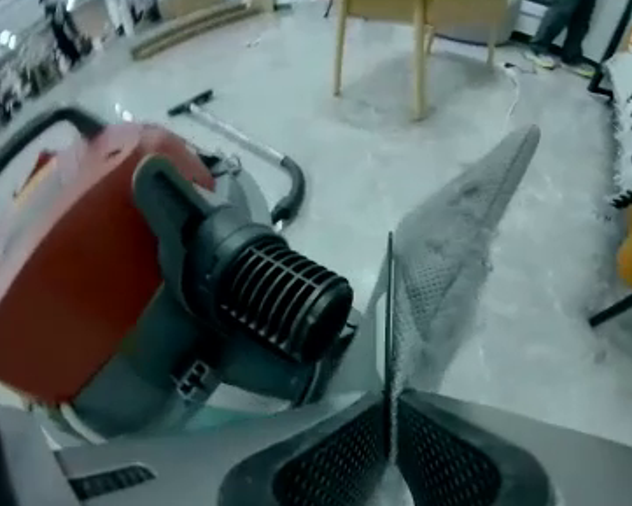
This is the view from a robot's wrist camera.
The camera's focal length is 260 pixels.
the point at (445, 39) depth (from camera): 158cm
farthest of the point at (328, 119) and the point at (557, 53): The point at (557, 53)
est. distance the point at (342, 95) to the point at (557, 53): 202cm
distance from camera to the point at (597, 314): 34cm
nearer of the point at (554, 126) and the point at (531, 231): The point at (531, 231)
